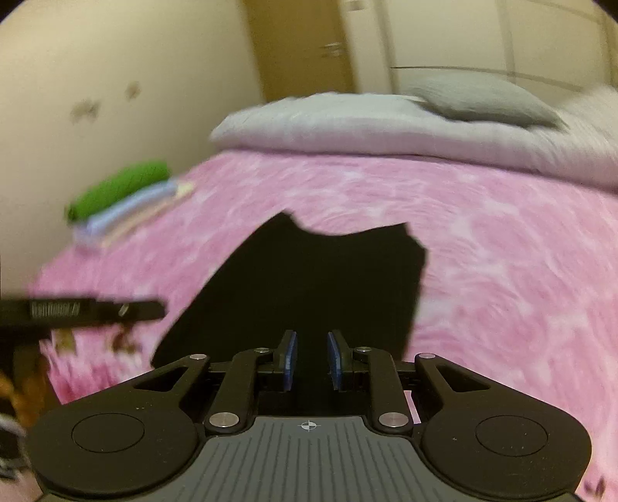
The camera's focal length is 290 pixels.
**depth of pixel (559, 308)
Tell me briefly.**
It's about 23.5 cm away.

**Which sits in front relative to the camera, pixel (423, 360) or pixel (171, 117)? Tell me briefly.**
Pixel (423, 360) is closer to the camera.

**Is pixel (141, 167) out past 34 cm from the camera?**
Yes

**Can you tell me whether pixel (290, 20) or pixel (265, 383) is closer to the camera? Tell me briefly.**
Pixel (265, 383) is nearer the lens.

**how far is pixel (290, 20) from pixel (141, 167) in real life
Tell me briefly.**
Just about 196.5 cm.

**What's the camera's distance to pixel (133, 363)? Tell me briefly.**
Around 27.0 cm.

